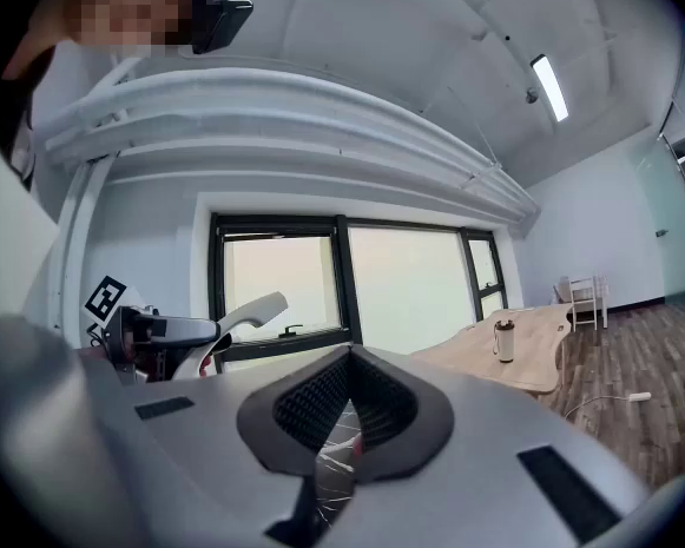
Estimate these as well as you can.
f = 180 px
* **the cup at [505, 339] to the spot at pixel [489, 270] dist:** 7.1 feet.
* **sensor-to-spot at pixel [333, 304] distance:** 4.3 feet.
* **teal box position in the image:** Not in view.
